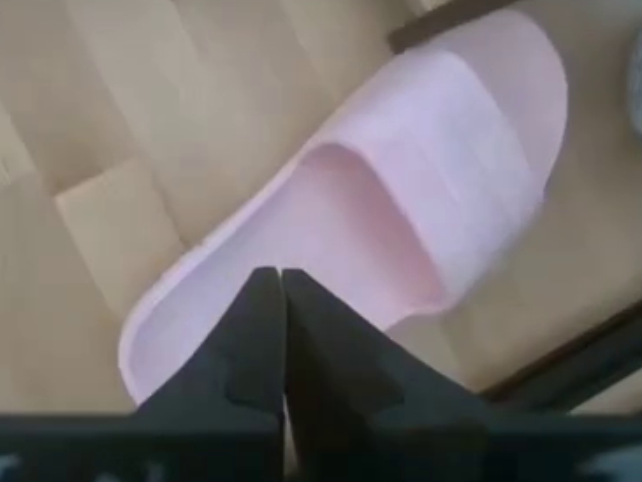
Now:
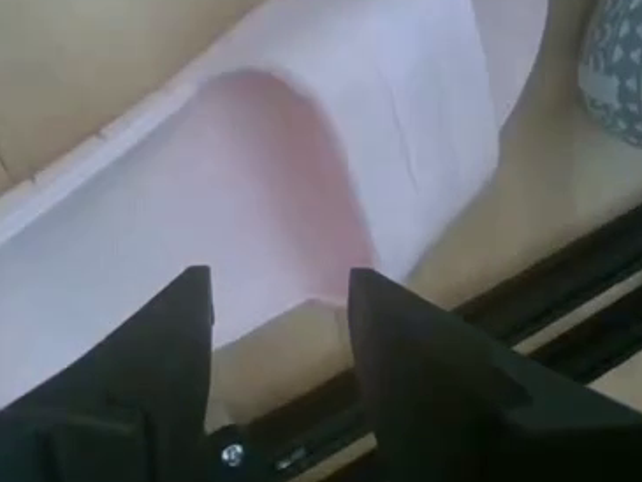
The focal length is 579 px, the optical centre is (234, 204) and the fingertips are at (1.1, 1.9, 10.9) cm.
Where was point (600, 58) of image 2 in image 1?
[638, 101]
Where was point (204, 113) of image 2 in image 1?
[305, 183]
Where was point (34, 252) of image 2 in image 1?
[202, 291]
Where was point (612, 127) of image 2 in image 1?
out of view
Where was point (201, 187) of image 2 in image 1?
[309, 235]
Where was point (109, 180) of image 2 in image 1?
[246, 237]
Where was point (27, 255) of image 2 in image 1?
[197, 294]
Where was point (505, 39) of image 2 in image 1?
[533, 99]
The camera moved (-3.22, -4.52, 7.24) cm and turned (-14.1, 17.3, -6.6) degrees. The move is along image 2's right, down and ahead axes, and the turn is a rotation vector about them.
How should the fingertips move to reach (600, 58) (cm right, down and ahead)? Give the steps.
Match in image 1: (638, 101)
Lens distortion: small
Without the rotation = (638, 101) rotated by (14.1, -17.3, 6.6) degrees = (449, 6)
Disparity in x = 449 − 600 = -151 px
Pixels from centre = 449 − 234 = 215 px
Depth = (focal length × move right − pixels from centre × move ahead) / disparity = (579 × (-3.22) − 215 × 7.24) / (-151) = (-1864.38 − 1556.6) / (-151) = -3420.98 / (-151) = 22.7 cm
Right of the camera ≈ 14.6 cm
Down from the camera ≈ -5.8 cm
Offset = (right, down, depth) − fingertips = (14.6, -5.8, 22.7) − (1.1, 1.9, 10.9) = (13.5, -7.7, 11.8) cm
Between the fingers? no
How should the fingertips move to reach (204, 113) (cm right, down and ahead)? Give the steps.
Match in image 1: (305, 183)
Lens distortion: small
Without the rotation = (305, 183) rotated by (14.1, -17.3, 6.6) degrees = (138, 33)
Disparity in y = 33 − 113 = -80 px
Pixels from centre = 33 − 204 = -171 px
Depth = (focal length × move down − pixels from centre × move ahead) / disparity = (579 × (-4.52) − (-171) × 7.24) / (-80) = (-2617.08 − (-1238.04)) / (-80) = -1379.04 / (-80) = 17.2 cm
Right of the camera = (x − centre x) × depth / focal length = (204 − 234) × 17.2 / 579 = -0.9 cm
Down from the camera = (y − centre y) × depth / focal length = (113 − 204) × 17.2 / 579 = -2.7 cm
Offset = (right, down, depth) − fingertips = (-0.9, -2.7, 17.2) − (1.1, 1.9, 10.9) = (-2.0, -4.6, 6.3) cm
Between the fingers? no
